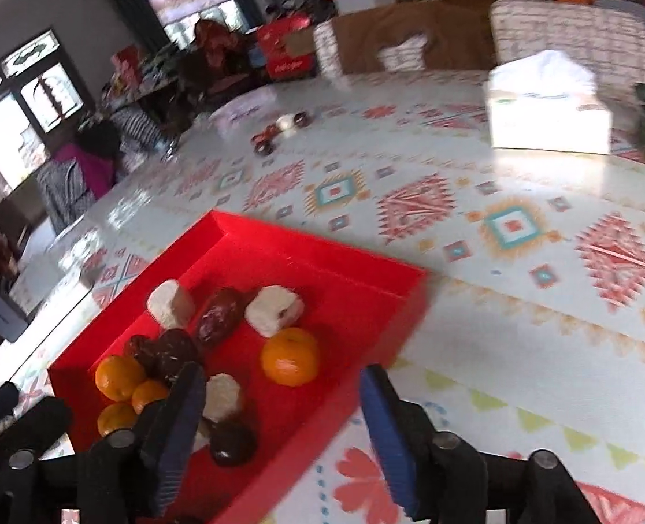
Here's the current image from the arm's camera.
Input: Compared to pixel column 92, row 211, how much farther from the lens is pixel column 65, row 113?
A) 8.471 metres B) 3.056 metres C) 5.088 metres
Output: B
Input: Compared to pixel column 275, row 201, how much farther from the lens is pixel column 274, row 121?
A) 0.229 metres B) 0.043 metres C) 0.131 metres D) 0.075 metres
Output: A
Input: Compared to pixel column 229, row 178, how much farther from the lens is pixel column 26, row 125?
A) 4.188 metres B) 2.805 metres C) 6.253 metres D) 1.878 metres
Output: B
Input: i need the depth for pixel column 524, row 196
A) 0.781 metres B) 0.551 metres C) 0.275 metres D) 0.389 metres
Output: C
Input: Give me the direct distance from pixel column 92, row 211 to pixel column 229, row 178.
A) 0.386 metres B) 0.758 metres
Output: A
Input: How far does pixel column 65, row 113 sit from pixel column 274, row 121?
A) 10.827 metres B) 15.966 metres C) 7.342 metres D) 4.978 metres
Output: D
